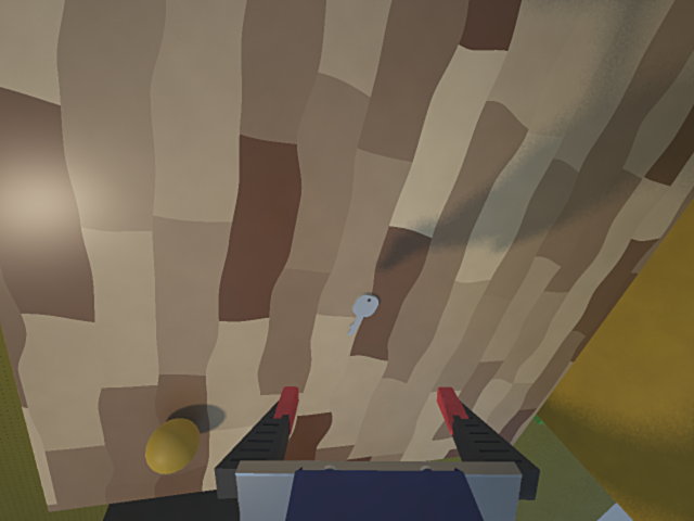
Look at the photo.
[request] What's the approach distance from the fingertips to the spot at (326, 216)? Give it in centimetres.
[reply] 9.0 centimetres
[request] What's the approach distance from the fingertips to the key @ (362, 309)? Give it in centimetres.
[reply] 11.8 centimetres
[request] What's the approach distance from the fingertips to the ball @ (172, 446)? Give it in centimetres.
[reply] 6.6 centimetres
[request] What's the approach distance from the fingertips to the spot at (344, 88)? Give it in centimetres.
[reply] 7.1 centimetres
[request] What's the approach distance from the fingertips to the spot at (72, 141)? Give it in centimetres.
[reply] 3.8 centimetres
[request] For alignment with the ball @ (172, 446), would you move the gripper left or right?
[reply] left
